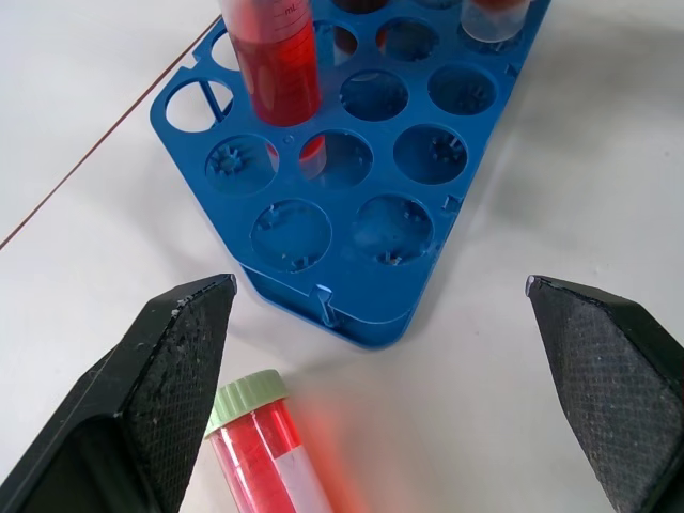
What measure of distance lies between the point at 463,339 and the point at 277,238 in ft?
0.291

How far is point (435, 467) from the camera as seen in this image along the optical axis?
0.528 feet

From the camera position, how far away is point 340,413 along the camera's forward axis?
17.0cm

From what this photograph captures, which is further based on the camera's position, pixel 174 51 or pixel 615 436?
pixel 174 51

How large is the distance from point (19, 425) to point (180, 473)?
15.8 centimetres

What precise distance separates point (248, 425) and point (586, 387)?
107 millimetres

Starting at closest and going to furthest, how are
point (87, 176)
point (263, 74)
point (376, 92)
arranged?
1. point (263, 74)
2. point (376, 92)
3. point (87, 176)

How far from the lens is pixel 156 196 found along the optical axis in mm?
213

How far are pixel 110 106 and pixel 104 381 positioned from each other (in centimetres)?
22.7

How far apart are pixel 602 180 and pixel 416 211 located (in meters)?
0.109

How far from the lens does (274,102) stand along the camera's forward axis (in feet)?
0.510

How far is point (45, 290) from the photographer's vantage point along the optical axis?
19.9cm

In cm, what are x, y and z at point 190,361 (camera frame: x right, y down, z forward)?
(-2.7, 1.9, 7.5)

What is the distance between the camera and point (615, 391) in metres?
0.070

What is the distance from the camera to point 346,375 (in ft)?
0.576

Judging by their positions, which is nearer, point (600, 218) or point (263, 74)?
point (263, 74)

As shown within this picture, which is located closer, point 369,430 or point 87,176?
point 369,430

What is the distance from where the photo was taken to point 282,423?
0.488ft

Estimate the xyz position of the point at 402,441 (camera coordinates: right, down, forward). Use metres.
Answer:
(0.024, 0.073, 0.165)

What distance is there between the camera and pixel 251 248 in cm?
14.9

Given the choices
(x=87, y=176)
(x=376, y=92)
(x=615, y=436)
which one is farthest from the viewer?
(x=87, y=176)

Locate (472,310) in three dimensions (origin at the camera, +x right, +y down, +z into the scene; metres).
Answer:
(0.057, 0.023, 0.184)

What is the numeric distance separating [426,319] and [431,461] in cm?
5.6
